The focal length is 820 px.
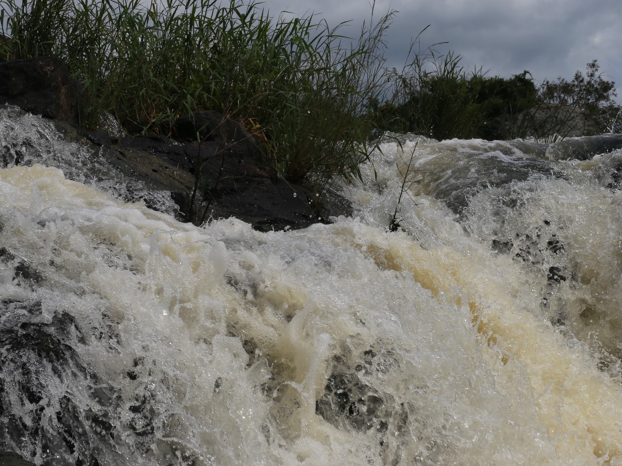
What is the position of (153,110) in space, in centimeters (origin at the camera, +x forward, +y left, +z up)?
(609, 113, 88)

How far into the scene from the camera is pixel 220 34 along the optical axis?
20.6ft

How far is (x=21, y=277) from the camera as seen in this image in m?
3.03

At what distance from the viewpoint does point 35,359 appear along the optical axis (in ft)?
8.78

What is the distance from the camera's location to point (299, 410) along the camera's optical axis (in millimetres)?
3002

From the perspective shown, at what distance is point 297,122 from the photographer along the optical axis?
587 centimetres

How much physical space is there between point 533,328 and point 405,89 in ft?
14.2

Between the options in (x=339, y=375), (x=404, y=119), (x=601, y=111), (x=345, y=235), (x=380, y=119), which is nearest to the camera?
(x=339, y=375)

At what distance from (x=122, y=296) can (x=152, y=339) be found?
0.79ft

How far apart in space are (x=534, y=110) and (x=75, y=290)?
844 cm

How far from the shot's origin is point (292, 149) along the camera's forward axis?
580 cm

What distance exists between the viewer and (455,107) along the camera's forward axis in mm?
8789

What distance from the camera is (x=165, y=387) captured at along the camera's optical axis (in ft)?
9.12

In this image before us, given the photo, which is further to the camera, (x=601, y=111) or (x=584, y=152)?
(x=601, y=111)

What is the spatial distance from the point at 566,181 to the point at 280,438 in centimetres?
347

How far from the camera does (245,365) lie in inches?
119

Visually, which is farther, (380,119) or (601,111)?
(601,111)

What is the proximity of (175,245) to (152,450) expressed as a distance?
39.6 inches

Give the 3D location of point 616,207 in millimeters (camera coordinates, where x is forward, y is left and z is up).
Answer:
(5129, -1970, 167)

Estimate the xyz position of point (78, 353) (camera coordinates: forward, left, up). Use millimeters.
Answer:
(2746, 752, -392)

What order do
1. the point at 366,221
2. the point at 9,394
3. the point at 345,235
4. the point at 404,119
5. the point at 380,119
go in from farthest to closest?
the point at 404,119 > the point at 380,119 > the point at 366,221 > the point at 345,235 > the point at 9,394

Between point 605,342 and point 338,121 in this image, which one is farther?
point 338,121

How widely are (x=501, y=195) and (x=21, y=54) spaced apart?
351 cm
